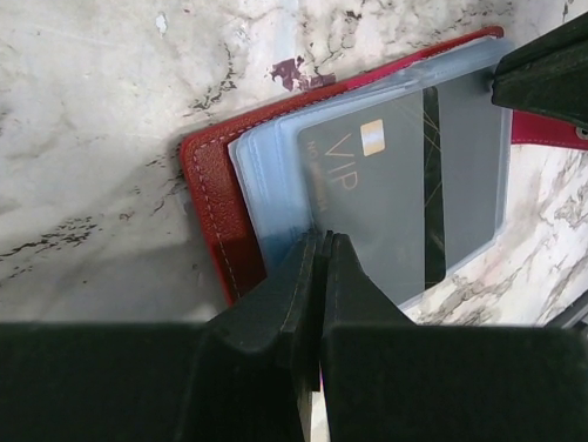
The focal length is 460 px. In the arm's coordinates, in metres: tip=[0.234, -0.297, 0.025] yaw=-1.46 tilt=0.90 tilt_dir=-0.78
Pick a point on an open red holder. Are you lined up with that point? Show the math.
Open red holder: at (210, 198)
Going straight down, the gripper lands at: (298, 230)
Gap right in the picture ≈ -0.032 m
Gap up in the picture ≈ 0.023 m
Picture right, in the arm's axes = (cos(yaw), sin(yaw)) = (cos(-1.46), sin(-1.46)) = (0.111, -0.994)
Picture up, in the arm's axes = (-sin(yaw), cos(yaw)) = (0.994, 0.111)
Move = gap right × picture right + gap up × picture up = -0.032 × (0.111, -0.994) + 0.023 × (0.994, 0.111) = (0.019, 0.034) m
Goal = tip + move = (0.234, -0.297) + (0.019, 0.034) = (0.253, -0.263) m
Length of the move = √(0.019² + 0.034²) = 0.039 m
Lined up (within 0.02 m)? 0.039 ≥ 0.02, so no
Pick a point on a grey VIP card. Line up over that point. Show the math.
Grey VIP card: at (377, 203)
Going straight down, the gripper lands at: (298, 230)
Gap right in the picture ≈ 0.025 m
Gap up in the picture ≈ 0.007 m
Picture right, in the arm's axes = (cos(yaw), sin(yaw)) = (cos(-1.46), sin(-1.46)) = (0.111, -0.994)
Picture up, in the arm's axes = (-sin(yaw), cos(yaw)) = (0.994, 0.111)
Move = gap right × picture right + gap up × picture up = 0.025 × (0.111, -0.994) + 0.007 × (0.994, 0.111) = (0.010, -0.024) m
Goal = tip + move = (0.234, -0.297) + (0.010, -0.024) = (0.244, -0.321) m
Length of the move = √(0.010² + (-0.024)²) = 0.026 m
Lined up to begin with (within 0.02 m)? 0.026 ≥ 0.02, so no
